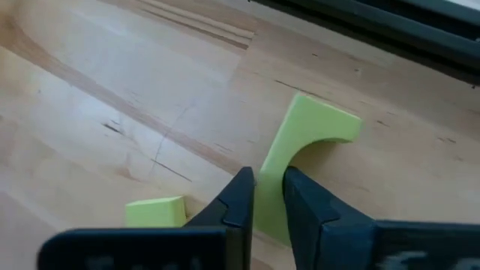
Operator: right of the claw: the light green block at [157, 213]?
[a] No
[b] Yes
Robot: a
